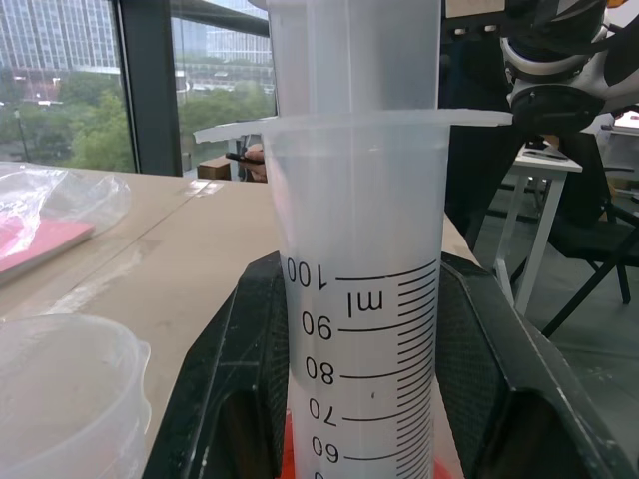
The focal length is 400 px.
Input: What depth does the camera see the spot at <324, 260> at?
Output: The distance between the camera and the spot at <324, 260> comes out to 73 millimeters.
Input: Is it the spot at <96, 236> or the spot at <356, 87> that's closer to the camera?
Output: Comparing how far the spot at <96, 236> and the spot at <356, 87> are from the camera, the nearer is the spot at <356, 87>.
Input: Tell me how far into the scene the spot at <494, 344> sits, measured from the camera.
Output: The spot at <494, 344> appears at a camera distance of 62 millimeters.
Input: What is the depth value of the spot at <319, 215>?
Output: The depth of the spot at <319, 215> is 71 millimeters.
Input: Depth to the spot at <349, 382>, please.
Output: The spot at <349, 382> appears at a camera distance of 78 millimeters.
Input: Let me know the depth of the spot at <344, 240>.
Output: The range from the camera to the spot at <344, 240> is 71 millimeters.
